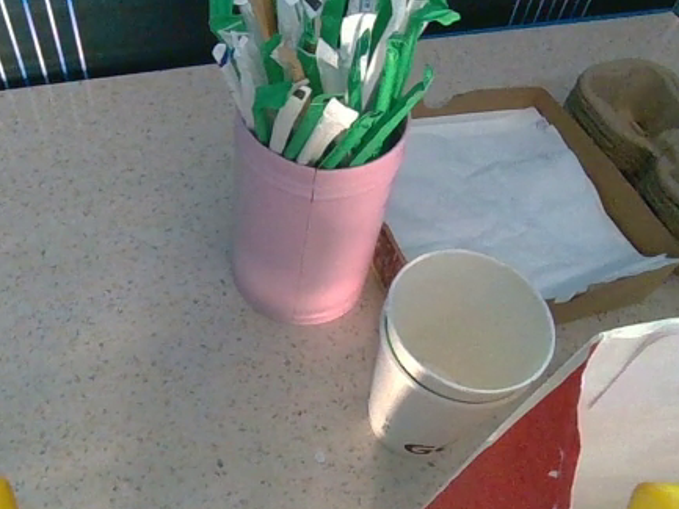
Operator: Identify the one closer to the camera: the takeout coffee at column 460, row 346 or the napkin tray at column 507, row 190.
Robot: The takeout coffee is closer.
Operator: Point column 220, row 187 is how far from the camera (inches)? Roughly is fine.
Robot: I'd estimate 21 inches.
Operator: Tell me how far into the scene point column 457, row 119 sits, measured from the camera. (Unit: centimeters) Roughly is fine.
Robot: Its depth is about 57 centimeters.
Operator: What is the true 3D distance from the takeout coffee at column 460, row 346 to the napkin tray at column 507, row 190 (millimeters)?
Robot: approx 185 millimeters
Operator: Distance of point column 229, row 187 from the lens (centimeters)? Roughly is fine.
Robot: The depth is 52 centimeters.
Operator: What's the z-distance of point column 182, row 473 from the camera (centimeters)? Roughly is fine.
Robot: Depth: 37 centimeters.
